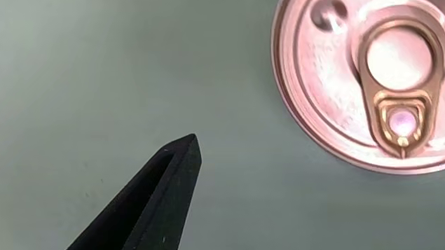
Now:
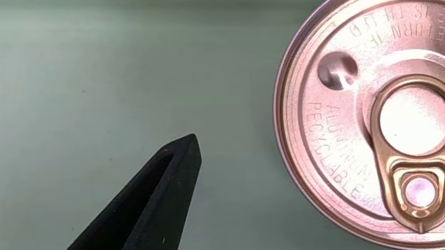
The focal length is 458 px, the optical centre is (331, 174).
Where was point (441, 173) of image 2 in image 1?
[421, 106]
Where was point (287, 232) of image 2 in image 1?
[282, 170]
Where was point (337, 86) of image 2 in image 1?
[328, 28]
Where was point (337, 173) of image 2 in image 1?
[328, 106]
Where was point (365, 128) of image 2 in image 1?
[354, 66]
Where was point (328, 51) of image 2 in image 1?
out of view
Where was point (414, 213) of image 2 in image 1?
[397, 141]
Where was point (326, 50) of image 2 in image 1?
out of view
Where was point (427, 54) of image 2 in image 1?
out of view
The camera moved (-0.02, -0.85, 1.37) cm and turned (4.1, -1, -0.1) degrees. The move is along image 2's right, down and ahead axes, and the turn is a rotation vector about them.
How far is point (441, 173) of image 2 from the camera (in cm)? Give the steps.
In image 1: (421, 106)
Lens distortion: small
Corrected for the turn = (421, 106) rotated by (-4.1, 1, 0.1) degrees = (429, 139)
Shift in y = 139 - 173 = -34 px
Pixels from centre = 139 - 174 = -35 px
Depth = (focal length × move down - pixels from centre × move ahead) / shift = (458 × (-0.85) - (-35) × 1.37) / (-34) = (-389.3 - (-47.95)) / (-34) = -341.35 / (-34) = 10.0 cm
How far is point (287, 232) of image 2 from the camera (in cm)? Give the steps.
In image 1: (282, 170)
Lens distortion: small
Corrected for the turn = (282, 170) rotated by (-4.1, 1, 0.1) degrees = (290, 203)
Shift in y = 203 - 232 = -29 px
Pixels from centre = 203 - 174 = 29 px
Depth = (focal length × move down - pixels from centre × move ahead) / shift = (458 × (-0.85) - 29 × 1.37) / (-29) = (-389.3 - 39.73) / (-29) = -429.03 / (-29) = 14.8 cm
